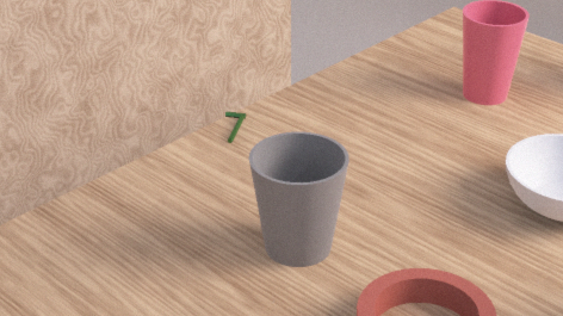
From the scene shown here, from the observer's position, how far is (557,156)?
0.870m

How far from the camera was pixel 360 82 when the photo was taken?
1.039 meters

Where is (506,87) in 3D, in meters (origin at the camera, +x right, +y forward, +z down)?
(0.234, 0.990, -0.073)

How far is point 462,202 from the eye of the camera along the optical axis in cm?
84.5

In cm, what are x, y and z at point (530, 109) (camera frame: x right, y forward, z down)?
(25.9, 98.9, -5.1)

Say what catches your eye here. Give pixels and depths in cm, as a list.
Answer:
- cup (298, 205): 72.4 cm

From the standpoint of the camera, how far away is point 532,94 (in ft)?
3.332

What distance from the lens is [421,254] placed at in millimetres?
781

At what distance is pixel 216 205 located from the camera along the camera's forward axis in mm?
841

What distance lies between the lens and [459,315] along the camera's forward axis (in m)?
0.717

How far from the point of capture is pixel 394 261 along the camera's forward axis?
0.773 m
